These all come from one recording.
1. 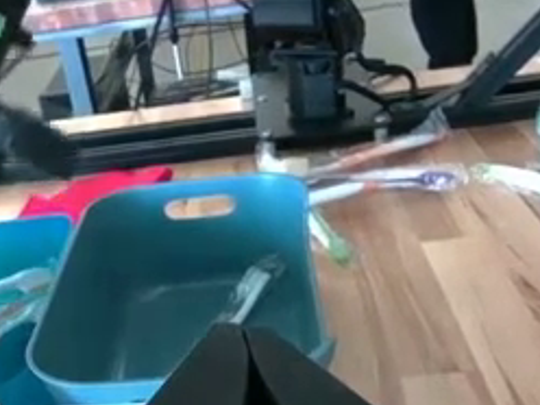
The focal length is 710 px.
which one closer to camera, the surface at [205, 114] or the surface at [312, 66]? Comparing how far the surface at [205, 114] and the surface at [312, 66] are from the camera, the nearer is the surface at [312, 66].
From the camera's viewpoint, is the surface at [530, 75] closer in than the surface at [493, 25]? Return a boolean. true
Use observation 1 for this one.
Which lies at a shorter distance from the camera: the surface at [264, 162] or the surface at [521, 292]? Out of the surface at [264, 162] and the surface at [521, 292], closest to the camera is the surface at [521, 292].
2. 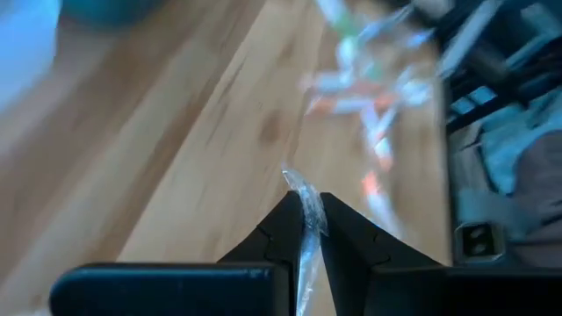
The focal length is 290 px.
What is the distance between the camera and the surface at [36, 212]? From the viewpoint of this photo, the surface at [36, 212] is 16.8 cm away.
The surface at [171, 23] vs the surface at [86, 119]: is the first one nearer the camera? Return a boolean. false
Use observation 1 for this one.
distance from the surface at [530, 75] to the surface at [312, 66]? The direct distance between the surface at [530, 75] and the surface at [312, 66] works out to 23.5 cm.
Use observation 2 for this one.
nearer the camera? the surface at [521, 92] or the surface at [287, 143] Comparing the surface at [521, 92] with the surface at [287, 143], the nearer to the camera is the surface at [287, 143].
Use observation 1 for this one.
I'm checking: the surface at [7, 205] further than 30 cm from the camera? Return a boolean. true
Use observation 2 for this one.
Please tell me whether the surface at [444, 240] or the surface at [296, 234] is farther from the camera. When the surface at [444, 240] and the surface at [296, 234] are compared by camera distance, the farther is the surface at [444, 240].
